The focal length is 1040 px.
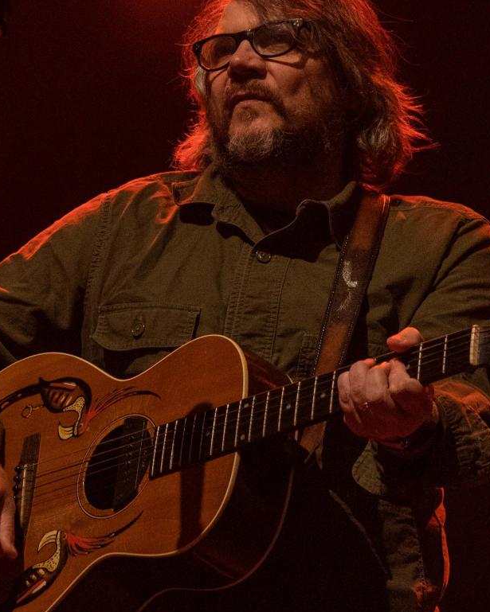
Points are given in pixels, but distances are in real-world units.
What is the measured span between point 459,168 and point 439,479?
302 cm

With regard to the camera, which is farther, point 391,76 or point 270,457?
point 391,76

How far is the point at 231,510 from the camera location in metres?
2.28

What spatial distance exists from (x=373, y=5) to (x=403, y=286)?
285 cm

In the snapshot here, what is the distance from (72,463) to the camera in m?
2.66

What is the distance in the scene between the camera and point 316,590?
2.46 m

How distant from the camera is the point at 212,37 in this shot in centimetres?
330

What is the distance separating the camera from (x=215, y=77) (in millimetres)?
3386

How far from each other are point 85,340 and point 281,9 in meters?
1.27

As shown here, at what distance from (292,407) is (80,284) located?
3.35ft

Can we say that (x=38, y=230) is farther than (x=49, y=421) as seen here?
Yes

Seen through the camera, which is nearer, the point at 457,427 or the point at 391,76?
the point at 457,427

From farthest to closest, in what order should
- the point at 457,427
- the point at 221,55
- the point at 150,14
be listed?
the point at 150,14
the point at 221,55
the point at 457,427

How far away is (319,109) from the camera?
3.22m

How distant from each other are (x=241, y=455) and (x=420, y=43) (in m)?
3.45

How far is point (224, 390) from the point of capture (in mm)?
2463

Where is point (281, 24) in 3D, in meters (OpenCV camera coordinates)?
(0.12, -0.91, 3.31)

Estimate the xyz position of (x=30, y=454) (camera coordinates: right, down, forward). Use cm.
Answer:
(-56, 39, 276)

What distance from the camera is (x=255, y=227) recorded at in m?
3.05

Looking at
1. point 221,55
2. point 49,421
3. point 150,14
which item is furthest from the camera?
point 150,14

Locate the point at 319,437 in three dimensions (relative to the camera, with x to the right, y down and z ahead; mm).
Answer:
(176, 307, 2475)

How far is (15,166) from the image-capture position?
572 centimetres

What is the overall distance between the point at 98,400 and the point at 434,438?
93cm
